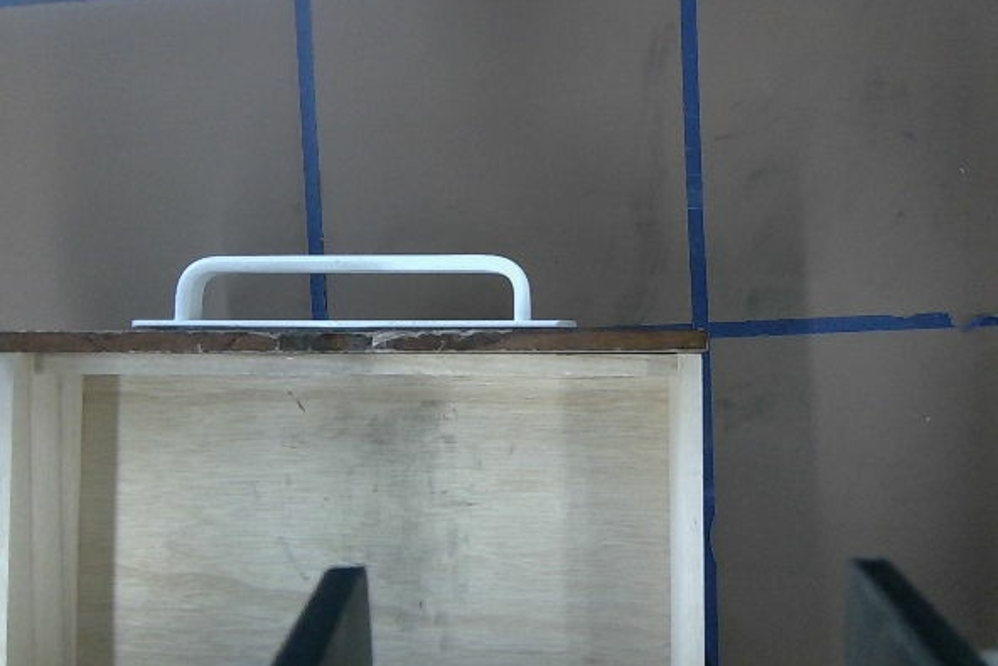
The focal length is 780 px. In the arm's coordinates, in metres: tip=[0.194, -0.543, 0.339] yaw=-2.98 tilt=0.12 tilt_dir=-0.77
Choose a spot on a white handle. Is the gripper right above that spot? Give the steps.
White handle: pixel (196, 275)
Going straight down, the gripper lands at: (601, 409)
Offset right in the image ≈ -0.188 m
Offset up in the image ≈ 0.069 m
Image right, in the arm's axes = (cos(yaw), sin(yaw)) = (cos(-2.98), sin(-2.98)) = (-0.987, -0.161)
Image up, in the arm's axes = (-sin(yaw), cos(yaw)) = (0.161, -0.987)
Move = offset right * image right + offset up * image up = -0.188 * (-0.987, -0.161) + 0.069 * (0.161, -0.987) = (0.197, -0.038) m
Target = tip + move = (0.194, -0.543) + (0.197, -0.038) = (0.391, -0.581) m
Distance to move = sqrt(0.197^2 + (-0.038)^2) = 0.201 m
Lined up (within 0.02 m)? 0.201 >= 0.02, so no
